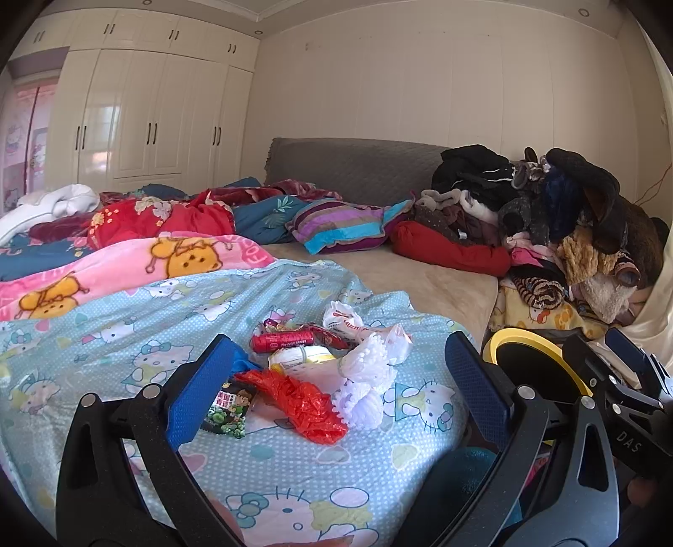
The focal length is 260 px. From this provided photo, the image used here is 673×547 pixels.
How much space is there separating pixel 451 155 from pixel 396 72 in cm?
113.3

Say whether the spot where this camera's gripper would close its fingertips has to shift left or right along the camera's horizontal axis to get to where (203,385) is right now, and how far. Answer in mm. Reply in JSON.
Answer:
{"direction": "left", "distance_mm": 48}

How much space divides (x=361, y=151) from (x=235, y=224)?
1293 millimetres

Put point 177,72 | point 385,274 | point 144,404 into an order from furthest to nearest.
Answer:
1. point 177,72
2. point 385,274
3. point 144,404

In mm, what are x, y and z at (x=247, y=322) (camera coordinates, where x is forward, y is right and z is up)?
(427, -155, -95)

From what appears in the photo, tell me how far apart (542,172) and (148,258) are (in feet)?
4.712

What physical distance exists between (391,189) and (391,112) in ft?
2.376

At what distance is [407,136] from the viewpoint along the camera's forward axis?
5.750 ft

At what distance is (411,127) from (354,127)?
20.14 inches

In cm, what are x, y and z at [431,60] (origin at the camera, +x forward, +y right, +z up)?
(145.8, 75.9, 164.5)

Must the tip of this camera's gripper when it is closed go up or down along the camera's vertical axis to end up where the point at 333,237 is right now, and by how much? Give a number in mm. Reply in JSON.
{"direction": "up", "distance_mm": 142}

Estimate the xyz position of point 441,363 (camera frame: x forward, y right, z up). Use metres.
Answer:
(0.387, 0.175, -0.159)

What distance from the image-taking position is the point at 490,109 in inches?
52.85

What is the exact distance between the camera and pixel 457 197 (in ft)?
3.391

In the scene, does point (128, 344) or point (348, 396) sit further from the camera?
point (128, 344)

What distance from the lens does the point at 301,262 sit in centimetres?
83.6

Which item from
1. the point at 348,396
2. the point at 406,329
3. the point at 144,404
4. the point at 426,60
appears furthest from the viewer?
the point at 426,60

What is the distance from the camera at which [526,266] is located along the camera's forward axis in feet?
2.788

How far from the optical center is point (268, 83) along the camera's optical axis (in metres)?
2.406

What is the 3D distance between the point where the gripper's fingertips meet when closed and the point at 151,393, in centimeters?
9.2

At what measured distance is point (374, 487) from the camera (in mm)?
186

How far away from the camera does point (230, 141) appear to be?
8.709 feet

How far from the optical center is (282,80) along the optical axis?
2295 millimetres

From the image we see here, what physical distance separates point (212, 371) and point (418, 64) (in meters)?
2.326

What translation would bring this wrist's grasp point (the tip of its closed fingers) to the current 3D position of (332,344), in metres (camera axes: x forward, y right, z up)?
(0.262, -0.005, -0.085)

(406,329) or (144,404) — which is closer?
(144,404)

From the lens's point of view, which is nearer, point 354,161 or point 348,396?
point 348,396
